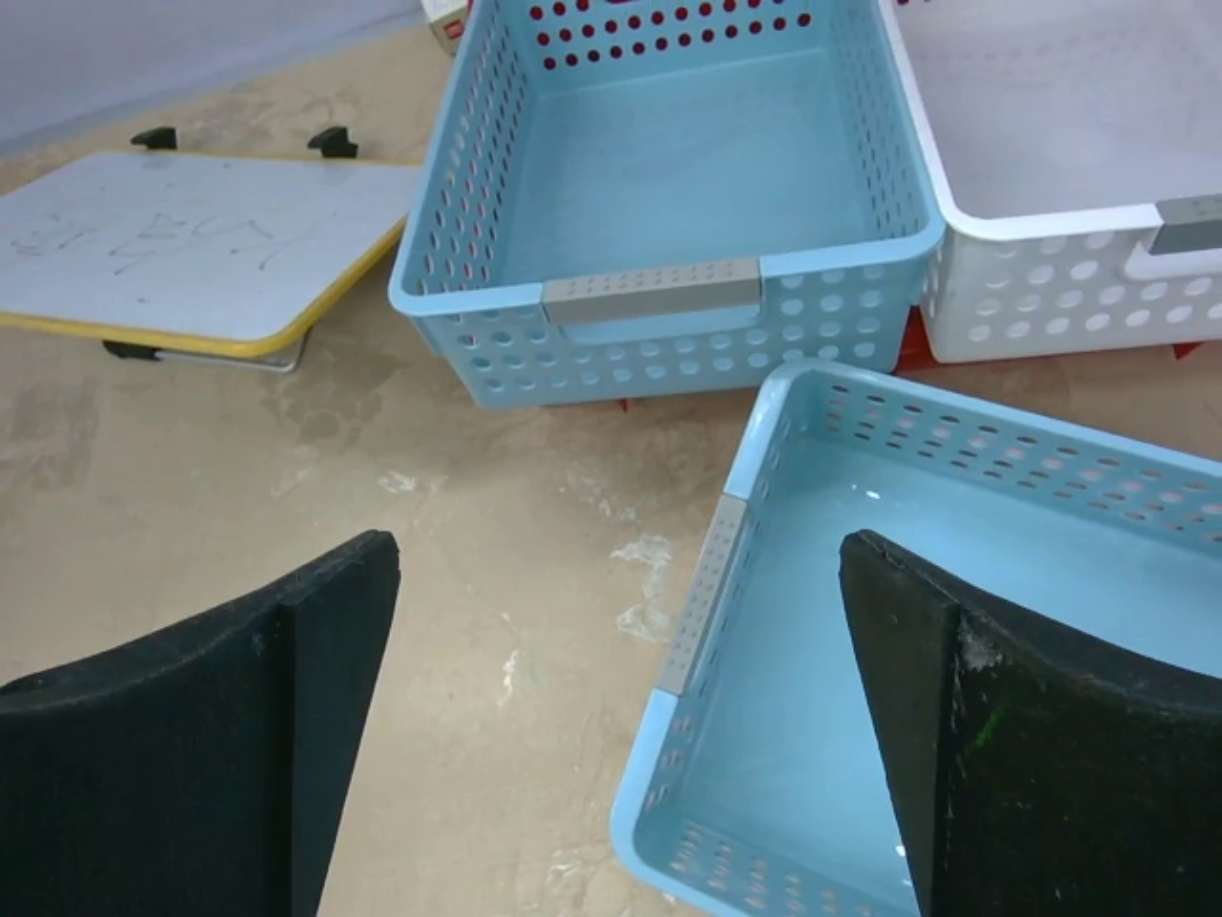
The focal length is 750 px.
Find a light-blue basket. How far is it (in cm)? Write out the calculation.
Pixel: (650, 352)
Opposite edges: (417, 204), (938, 204)
Size in pixels = 938 - 417 = 521 px
True size ~ 21.2 cm
Distance = focal length * true size / size in pixels = 750 * 21.2 / 521 = 30.5 cm
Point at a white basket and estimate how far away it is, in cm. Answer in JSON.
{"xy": [1070, 287], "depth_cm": 27.9}
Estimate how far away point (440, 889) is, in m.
0.40
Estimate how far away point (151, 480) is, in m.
0.49
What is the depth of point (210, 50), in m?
0.58
